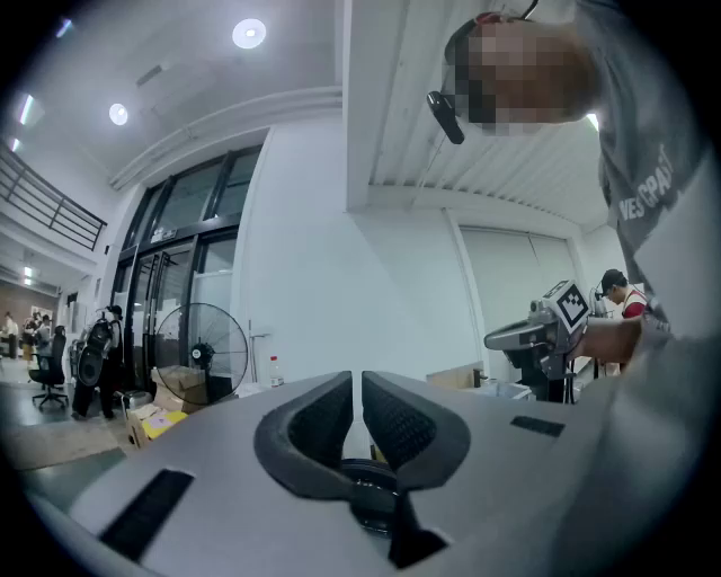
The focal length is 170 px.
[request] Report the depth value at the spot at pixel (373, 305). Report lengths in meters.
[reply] approx. 1.459 m
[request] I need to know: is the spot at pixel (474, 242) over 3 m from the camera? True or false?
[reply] false
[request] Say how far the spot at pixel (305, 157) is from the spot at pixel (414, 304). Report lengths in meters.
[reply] approx. 2.291 m
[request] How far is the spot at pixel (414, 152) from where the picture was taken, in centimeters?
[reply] approx. 137.7 cm
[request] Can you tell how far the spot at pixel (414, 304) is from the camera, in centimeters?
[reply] approx. 148.9 cm
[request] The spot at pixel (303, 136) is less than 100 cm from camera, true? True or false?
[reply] false
